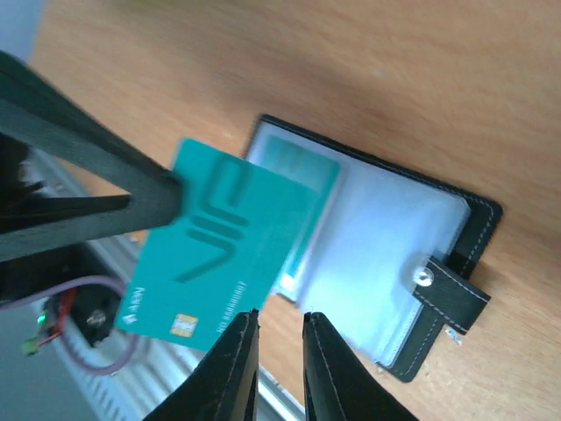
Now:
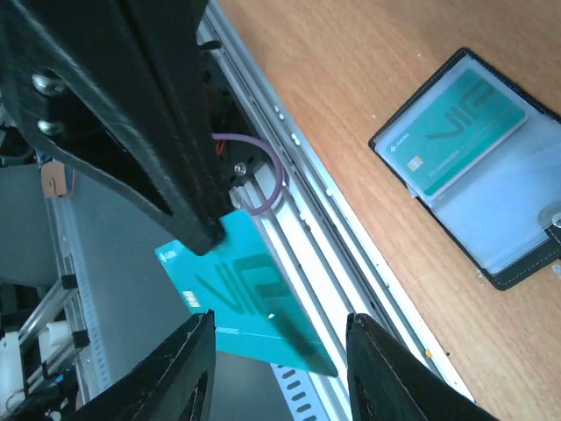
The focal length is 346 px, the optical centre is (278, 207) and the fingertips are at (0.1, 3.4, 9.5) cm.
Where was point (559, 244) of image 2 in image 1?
[433, 308]
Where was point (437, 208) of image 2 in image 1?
[301, 300]
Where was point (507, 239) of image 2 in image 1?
[383, 316]
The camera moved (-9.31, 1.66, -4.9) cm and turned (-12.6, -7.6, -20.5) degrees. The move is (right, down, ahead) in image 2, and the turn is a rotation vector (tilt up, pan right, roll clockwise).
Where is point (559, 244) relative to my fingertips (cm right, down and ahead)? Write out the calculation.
Match in image 1: (433, 308)
Lens distortion: small
Without the rotation = (433, 308) rotated by (12.6, 7.6, 20.5) degrees = (447, 290)
Shift in x = 447 − 559 = -112 px
Pixels from centre = 447 − 278 = 169 px
Depth = (focal length × move right − pixels from centre × move ahead) ÷ shift = (346 × (-9.31) − 169 × (-4.9)) ÷ (-112) = (-3221.26 − (-828.1)) ÷ (-112) = -2393.16 ÷ (-112) = 21.4 cm
Right of the camera ≈ 17.7 cm
Down from the camera ≈ 2.3 cm
Offset = (right, down, depth) − fingertips = (17.7, 2.3, 21.4) − (0.1, 3.4, 9.5) = (17.6, -1.1, 11.9) cm
Would the fingertips close on that exact spot? no
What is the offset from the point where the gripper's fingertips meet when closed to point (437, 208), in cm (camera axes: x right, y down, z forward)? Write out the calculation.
Match in image 1: (301, 300)
Lens distortion: small
Without the rotation = (301, 300) rotated by (12.6, 7.6, 20.5) degrees = (325, 234)
Shift in x = 325 − 437 = -112 px
Pixels from centre = 325 − 278 = 47 px
Depth = (focal length × move right − pixels from centre × move ahead) ÷ shift = (346 × (-9.31) − 47 × (-4.9)) ÷ (-112) = (-3221.26 − (-230.3)) ÷ (-112) = -2990.96 ÷ (-112) = 26.7 cm
Right of the camera ≈ 12.4 cm
Down from the camera ≈ 0.0 cm
Offset = (right, down, depth) − fingertips = (12.4, 0.0, 26.7) − (0.1, 3.4, 9.5) = (12.3, -3.4, 17.2) cm
Would the fingertips close on that exact spot? no
